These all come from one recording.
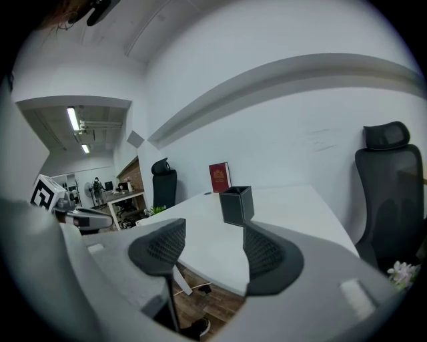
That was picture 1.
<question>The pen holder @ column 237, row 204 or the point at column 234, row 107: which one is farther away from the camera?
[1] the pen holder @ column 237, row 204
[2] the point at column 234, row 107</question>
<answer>[2]</answer>
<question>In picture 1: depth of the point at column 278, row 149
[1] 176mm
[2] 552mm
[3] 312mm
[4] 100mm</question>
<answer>[2]</answer>
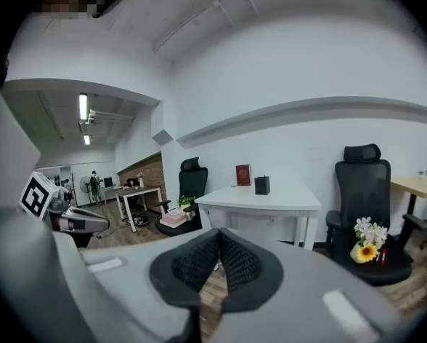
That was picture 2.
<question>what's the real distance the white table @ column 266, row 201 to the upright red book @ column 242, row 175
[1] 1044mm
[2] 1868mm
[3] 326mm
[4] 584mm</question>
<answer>[4]</answer>
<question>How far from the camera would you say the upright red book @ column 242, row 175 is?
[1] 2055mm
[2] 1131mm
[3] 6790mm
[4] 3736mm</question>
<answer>[2]</answer>
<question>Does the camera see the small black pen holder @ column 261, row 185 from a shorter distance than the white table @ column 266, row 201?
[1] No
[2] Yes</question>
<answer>[1]</answer>
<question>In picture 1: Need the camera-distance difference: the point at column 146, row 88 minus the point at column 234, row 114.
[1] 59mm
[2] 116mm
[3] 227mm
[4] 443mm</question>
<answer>[4]</answer>
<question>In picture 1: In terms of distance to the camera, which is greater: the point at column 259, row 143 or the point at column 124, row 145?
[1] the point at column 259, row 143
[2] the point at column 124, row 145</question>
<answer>[2]</answer>
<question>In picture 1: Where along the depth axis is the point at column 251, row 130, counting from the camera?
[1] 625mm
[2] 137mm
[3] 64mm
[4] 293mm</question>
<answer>[1]</answer>
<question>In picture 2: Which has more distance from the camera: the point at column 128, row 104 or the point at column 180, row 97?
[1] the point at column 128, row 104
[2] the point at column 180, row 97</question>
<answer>[1]</answer>
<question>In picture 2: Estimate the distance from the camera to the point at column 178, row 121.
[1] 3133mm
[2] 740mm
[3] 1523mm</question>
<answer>[3]</answer>
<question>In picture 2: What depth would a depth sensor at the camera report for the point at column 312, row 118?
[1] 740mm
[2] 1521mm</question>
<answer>[1]</answer>
